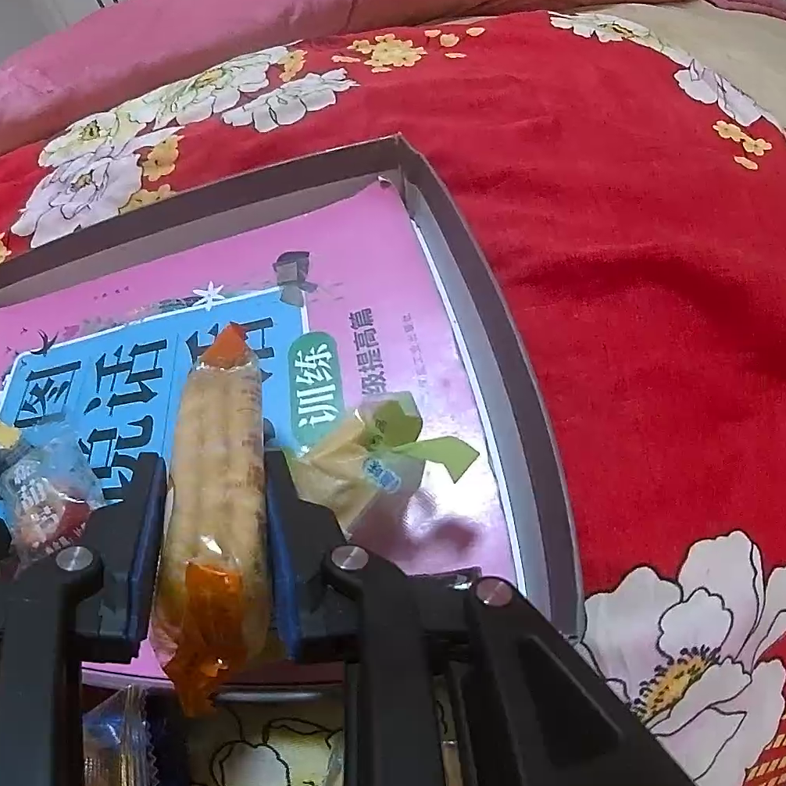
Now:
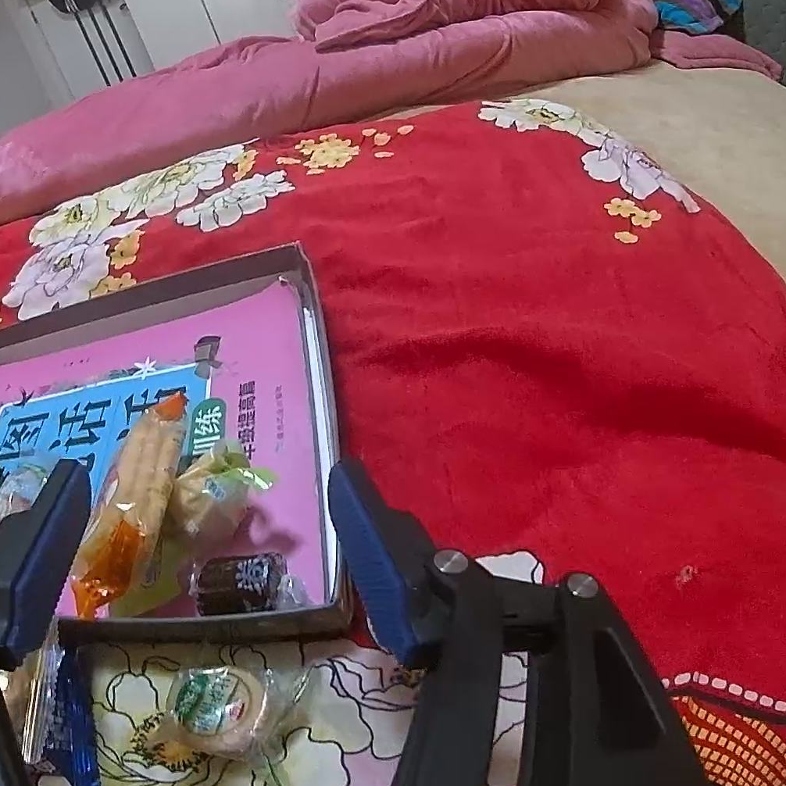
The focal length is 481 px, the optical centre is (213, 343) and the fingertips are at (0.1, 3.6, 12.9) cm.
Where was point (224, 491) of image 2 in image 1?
[398, 476]
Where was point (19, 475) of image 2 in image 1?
[47, 447]
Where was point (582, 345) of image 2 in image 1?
[749, 276]
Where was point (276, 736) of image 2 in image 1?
out of view
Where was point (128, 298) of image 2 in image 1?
[176, 208]
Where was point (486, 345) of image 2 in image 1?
[657, 267]
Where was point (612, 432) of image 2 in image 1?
[772, 381]
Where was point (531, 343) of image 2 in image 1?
[704, 268]
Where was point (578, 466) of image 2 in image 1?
[752, 422]
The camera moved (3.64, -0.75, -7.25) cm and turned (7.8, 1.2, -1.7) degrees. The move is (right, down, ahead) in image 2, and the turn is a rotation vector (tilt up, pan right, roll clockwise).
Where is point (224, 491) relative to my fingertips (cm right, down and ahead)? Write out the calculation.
Same point in image 1: (398, 476)
Lens distortion: large, but it has little effect on this depth
Without the rotation = (398, 476) rotated by (-7.8, -1.2, 1.7) degrees = (390, 554)
Shift in x = 390 - 224 = 166 px
Pixels from centre = 390 - 213 = 177 px
Depth = (focal length * move right - pixels from centre * move ahead) / shift = (481 * 3.64 - 177 * (-7.25)) / 166 = (1750.84 - (-1283.25)) / 166 = 3034.09 / 166 = 18.3 cm
Right of the camera ≈ 0.5 cm
Down from the camera ≈ 5.8 cm
Offset = (right, down, depth) - fingertips = (0.5, 5.8, 18.3) - (0.1, 3.6, 12.9) = (0.4, 2.2, 5.4) cm
Between the fingers? no
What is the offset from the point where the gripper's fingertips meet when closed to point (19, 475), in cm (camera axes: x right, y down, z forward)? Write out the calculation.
Same point in image 1: (47, 447)
Lens distortion: too large to triangulate
Depth by eye ≈ 22.1 cm
Right of the camera ≈ -9.7 cm
Down from the camera ≈ 6.6 cm
Offset = (right, down, depth) - fingertips = (-9.7, 6.6, 22.1) - (0.1, 3.6, 12.9) = (-9.8, 3.0, 9.2) cm
Between the fingers? no
